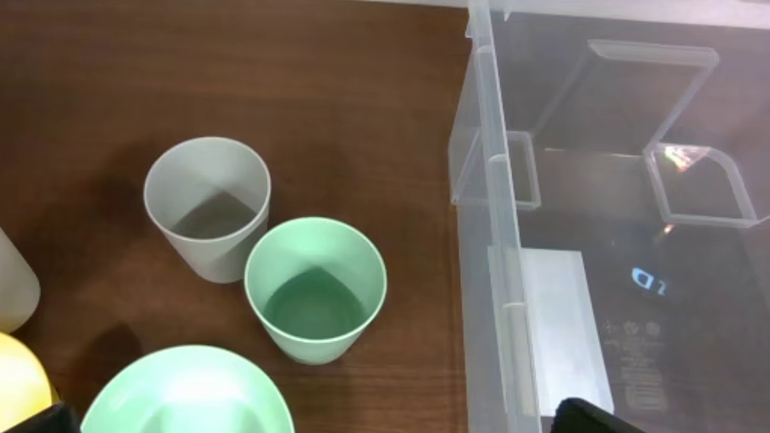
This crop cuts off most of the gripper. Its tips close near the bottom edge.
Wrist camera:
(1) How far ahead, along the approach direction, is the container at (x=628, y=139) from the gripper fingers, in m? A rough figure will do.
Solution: The container at (x=628, y=139) is 0.34 meters ahead.
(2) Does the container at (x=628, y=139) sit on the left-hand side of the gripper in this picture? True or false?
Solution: false
